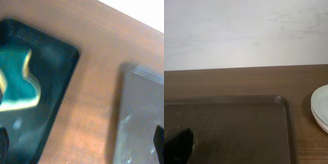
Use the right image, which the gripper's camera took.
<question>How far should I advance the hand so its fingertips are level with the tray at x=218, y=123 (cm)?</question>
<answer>approx. 20.6 cm</answer>
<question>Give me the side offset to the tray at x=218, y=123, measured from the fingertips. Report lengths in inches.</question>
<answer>4.2 in to the left</answer>
